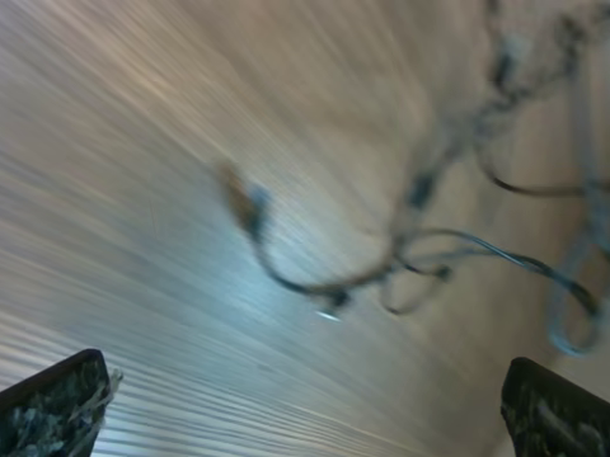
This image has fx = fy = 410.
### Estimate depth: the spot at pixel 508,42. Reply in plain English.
Roughly 36.0 cm from the viewpoint.

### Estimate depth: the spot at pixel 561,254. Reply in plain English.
Roughly 61.5 cm from the viewpoint.

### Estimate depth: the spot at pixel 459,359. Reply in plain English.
Roughly 53.8 cm from the viewpoint.

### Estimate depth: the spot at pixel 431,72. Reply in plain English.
Roughly 31.8 cm from the viewpoint.

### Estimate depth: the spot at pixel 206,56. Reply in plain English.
Roughly 21.8 cm from the viewpoint.

